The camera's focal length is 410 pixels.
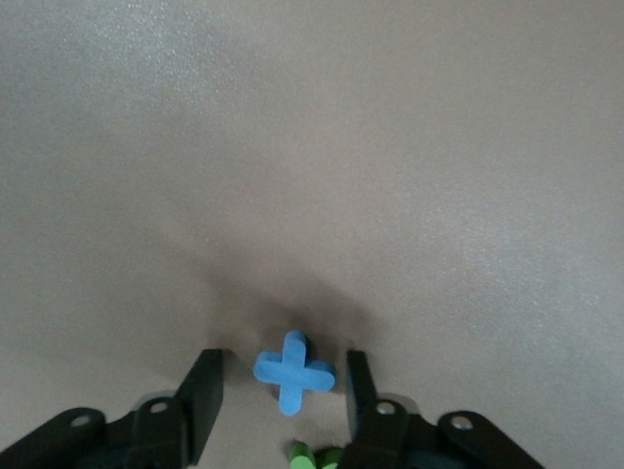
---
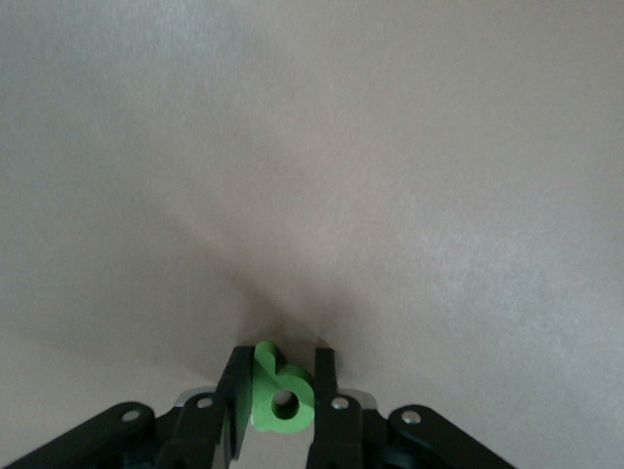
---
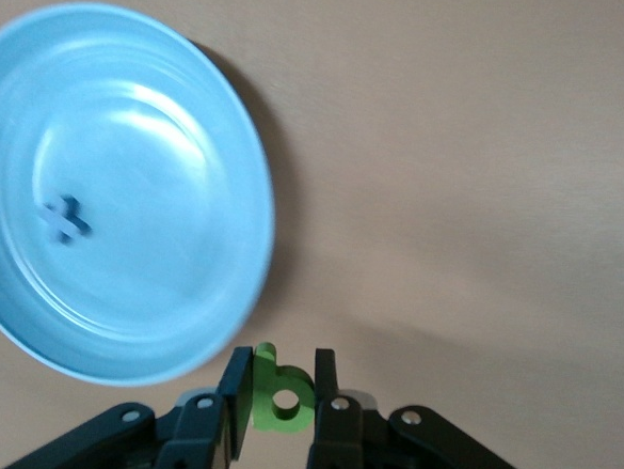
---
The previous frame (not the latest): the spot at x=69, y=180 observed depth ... 14.4 centimetres
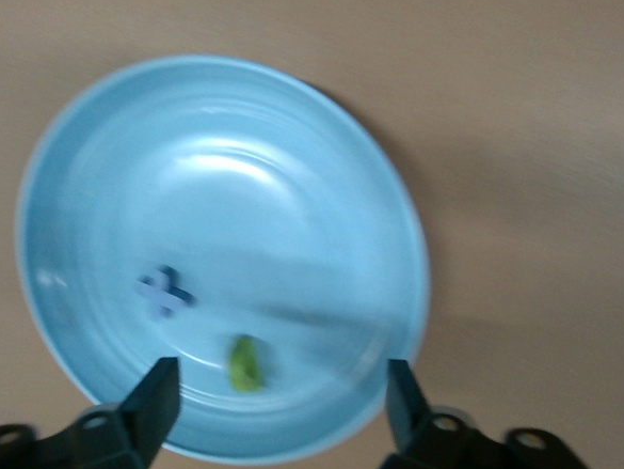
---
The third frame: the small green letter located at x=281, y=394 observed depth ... 16.1 centimetres
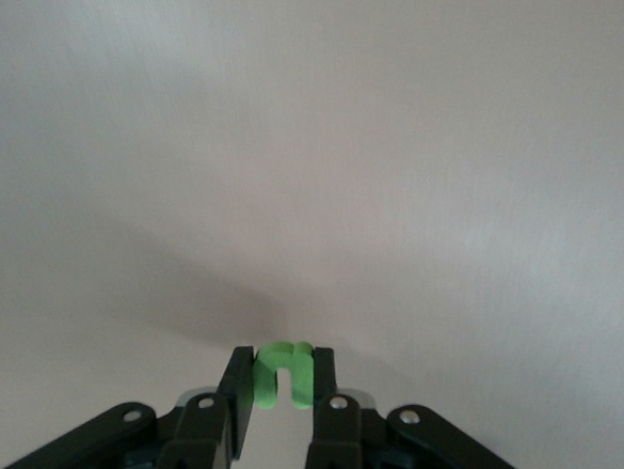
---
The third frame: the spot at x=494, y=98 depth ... 19.2 centimetres
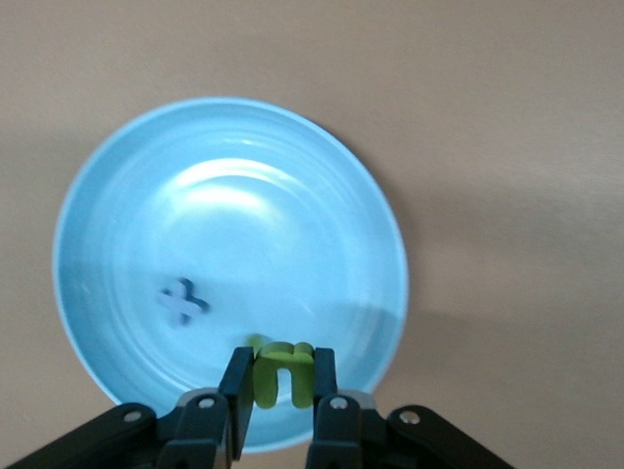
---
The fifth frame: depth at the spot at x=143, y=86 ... 17.3 centimetres
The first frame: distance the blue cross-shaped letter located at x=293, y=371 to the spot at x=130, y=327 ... 6.3 centimetres
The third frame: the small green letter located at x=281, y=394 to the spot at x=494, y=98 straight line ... 16.2 centimetres
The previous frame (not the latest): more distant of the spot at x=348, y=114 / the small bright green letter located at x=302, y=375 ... the spot at x=348, y=114
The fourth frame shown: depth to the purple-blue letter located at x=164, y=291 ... 21.4 centimetres
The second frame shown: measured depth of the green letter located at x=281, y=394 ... 15.4 centimetres
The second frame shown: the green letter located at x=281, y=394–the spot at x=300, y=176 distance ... 8.0 centimetres
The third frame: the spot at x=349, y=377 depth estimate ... 23.1 centimetres
